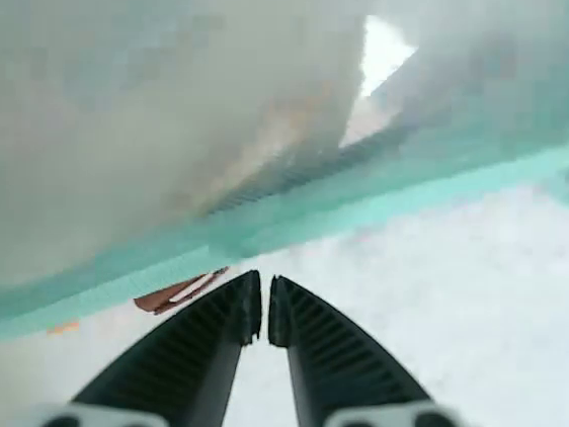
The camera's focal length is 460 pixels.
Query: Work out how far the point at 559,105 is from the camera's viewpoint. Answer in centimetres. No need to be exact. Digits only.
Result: 13
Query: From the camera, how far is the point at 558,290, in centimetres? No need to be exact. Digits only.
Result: 16
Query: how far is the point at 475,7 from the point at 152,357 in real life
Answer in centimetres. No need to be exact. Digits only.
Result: 11
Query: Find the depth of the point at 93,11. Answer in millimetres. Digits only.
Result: 129
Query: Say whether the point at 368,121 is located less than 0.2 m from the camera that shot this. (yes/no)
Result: yes
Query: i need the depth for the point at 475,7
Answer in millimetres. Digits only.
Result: 115
